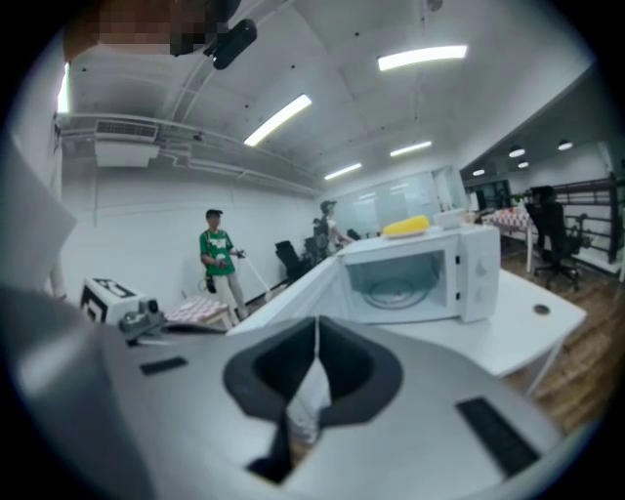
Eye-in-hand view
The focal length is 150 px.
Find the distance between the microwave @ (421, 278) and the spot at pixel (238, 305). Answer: 2.43 meters
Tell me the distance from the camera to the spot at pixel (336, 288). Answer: 0.39 meters
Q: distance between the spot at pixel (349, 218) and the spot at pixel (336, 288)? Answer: 5.49 meters
